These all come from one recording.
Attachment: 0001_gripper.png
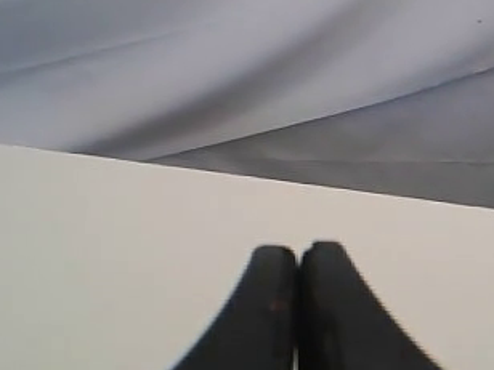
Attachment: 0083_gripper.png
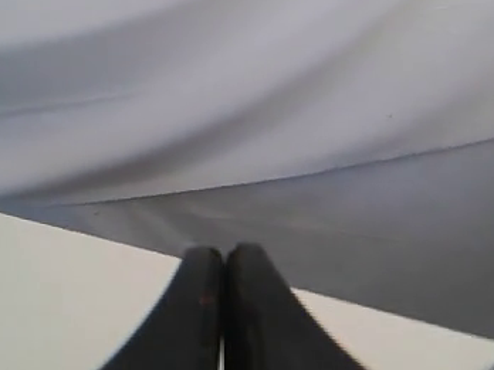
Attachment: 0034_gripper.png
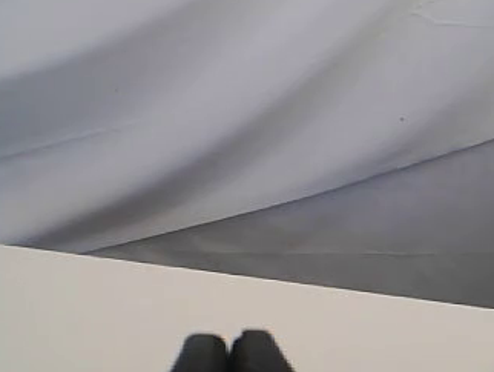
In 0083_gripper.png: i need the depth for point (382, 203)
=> 51.1 in.
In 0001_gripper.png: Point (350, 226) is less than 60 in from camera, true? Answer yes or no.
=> Yes.
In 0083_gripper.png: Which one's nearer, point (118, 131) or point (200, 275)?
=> Point (200, 275).
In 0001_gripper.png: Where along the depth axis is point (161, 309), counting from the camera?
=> 21.5 in.
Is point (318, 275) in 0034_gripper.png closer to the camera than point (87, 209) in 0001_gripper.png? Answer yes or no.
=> No.
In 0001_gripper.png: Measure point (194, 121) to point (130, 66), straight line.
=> 5.1 in.
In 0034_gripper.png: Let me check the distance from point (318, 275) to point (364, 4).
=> 18.0 in.
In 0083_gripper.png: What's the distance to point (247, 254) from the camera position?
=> 4.5 in.
